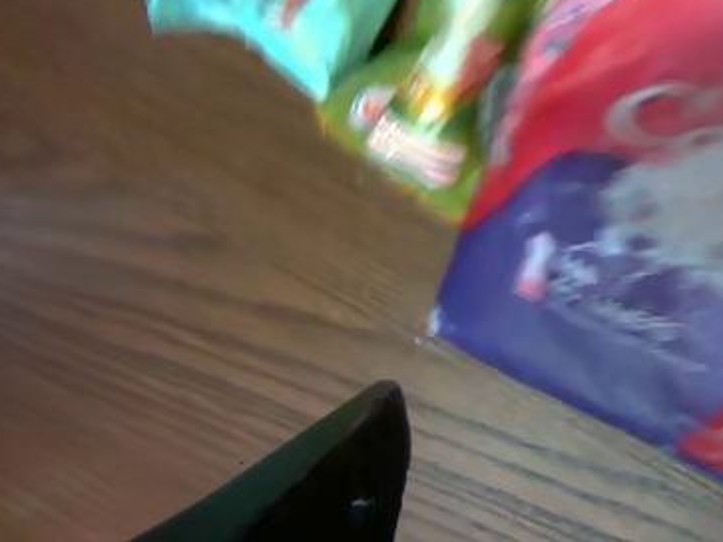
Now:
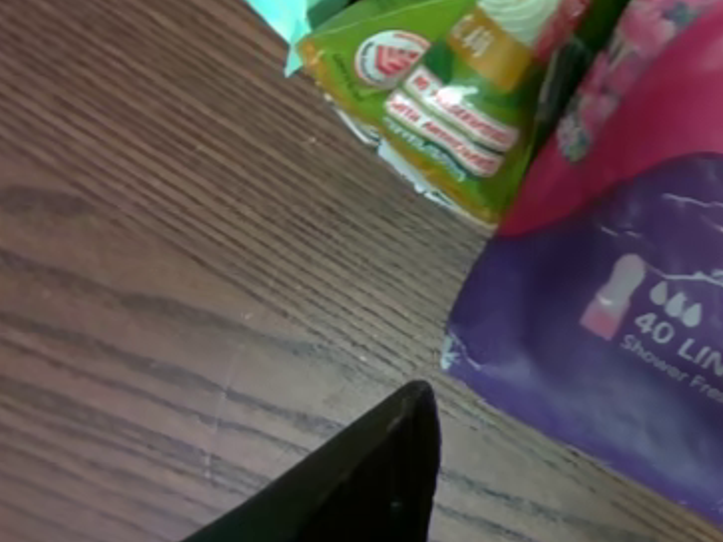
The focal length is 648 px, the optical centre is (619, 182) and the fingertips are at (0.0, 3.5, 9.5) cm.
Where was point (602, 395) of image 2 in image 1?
[541, 344]
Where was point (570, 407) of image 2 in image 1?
[521, 355]
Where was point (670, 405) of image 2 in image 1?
[591, 348]
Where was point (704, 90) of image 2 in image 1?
[575, 100]
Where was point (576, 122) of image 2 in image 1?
[501, 136]
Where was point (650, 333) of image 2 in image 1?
[567, 293]
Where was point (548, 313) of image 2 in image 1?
[495, 284]
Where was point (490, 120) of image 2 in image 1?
[443, 142]
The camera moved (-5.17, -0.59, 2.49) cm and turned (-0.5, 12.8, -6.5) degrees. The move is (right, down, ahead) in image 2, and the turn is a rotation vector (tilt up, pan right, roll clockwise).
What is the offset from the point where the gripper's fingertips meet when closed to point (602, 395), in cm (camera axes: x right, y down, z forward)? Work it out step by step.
Match in image 1: (541, 344)
Lens distortion: small
Without the rotation = (541, 344) rotated by (0.5, -12.8, 6.5) degrees = (369, 328)
Disparity in x = 369 − 602 = -233 px
Pixels from centre = 369 − 619 = -250 px
Depth = (focal length × move right − pixels from centre × move ahead) / disparity = (648 × (-5.17) − (-250) × 2.49) / (-233) = (-3350.16 − (-622.5)) / (-233) = -2727.66 / (-233) = 11.7 cm
Right of the camera = (x − centre x) × depth / focal length = (602 − 619) × 11.7 / 648 = -0.3 cm
Down from the camera = (y − centre y) × depth / focal length = (395 − 182) × 11.7 / 648 = 3.8 cm
Offset = (right, down, depth) − fingertips = (-0.3, 3.8, 11.7) − (0.0, 3.5, 9.5) = (-0.3, 0.3, 2.2) cm
Would the fingertips close on that exact spot? no
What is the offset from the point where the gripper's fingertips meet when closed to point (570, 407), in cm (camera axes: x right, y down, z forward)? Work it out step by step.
Match in image 1: (521, 355)
Lens distortion: small
Without the rotation = (521, 355) rotated by (0.5, -12.8, 6.5) degrees = (345, 339)
Disparity in x = 345 − 570 = -225 px
Pixels from centre = 345 − 619 = -274 px
Depth = (focal length × move right − pixels from centre × move ahead) / disparity = (648 × (-5.17) − (-274) × 2.49) / (-225) = (-3350.16 − (-682.26)) / (-225) = -2667.9 / (-225) = 11.9 cm
Right of the camera = (x − centre x) × depth / focal length = (570 − 619) × 11.9 / 648 = -0.9 cm
Down from the camera = (y − centre y) × depth / focal length = (407 − 182) × 11.9 / 648 = 4.1 cm
Offset = (right, down, depth) − fingertips = (-0.9, 4.1, 11.9) − (0.0, 3.5, 9.5) = (-0.9, 0.6, 2.4) cm
Would the fingertips close on that exact spot? no
